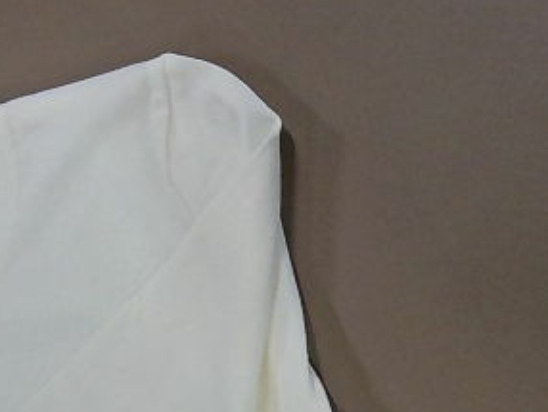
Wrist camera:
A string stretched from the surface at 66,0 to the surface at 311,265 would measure 19.8 cm.
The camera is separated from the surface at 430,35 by 35.9 cm.
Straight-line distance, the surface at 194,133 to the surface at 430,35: 11.9 cm.
